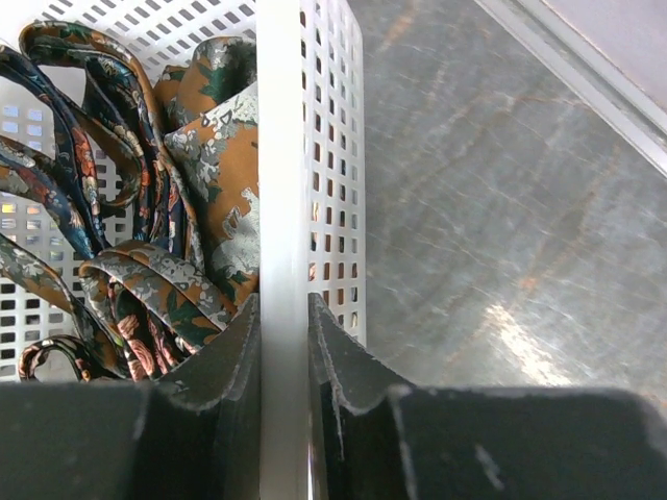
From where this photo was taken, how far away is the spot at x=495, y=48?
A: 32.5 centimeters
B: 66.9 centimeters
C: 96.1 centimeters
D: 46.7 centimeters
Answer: A
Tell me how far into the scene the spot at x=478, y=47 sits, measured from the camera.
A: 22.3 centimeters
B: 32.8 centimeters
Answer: B
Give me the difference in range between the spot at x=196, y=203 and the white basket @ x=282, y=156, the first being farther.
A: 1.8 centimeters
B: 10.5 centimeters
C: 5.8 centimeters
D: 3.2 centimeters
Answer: B
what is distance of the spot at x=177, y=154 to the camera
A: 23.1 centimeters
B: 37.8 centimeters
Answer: A
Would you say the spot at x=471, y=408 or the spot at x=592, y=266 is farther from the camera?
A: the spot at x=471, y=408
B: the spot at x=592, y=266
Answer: B
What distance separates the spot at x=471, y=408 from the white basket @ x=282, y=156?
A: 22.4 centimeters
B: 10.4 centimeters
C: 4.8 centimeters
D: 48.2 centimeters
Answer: B
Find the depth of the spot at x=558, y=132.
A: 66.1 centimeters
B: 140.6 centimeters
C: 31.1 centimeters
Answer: C
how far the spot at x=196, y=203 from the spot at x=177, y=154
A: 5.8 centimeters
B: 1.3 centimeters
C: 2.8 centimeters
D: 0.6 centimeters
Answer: C
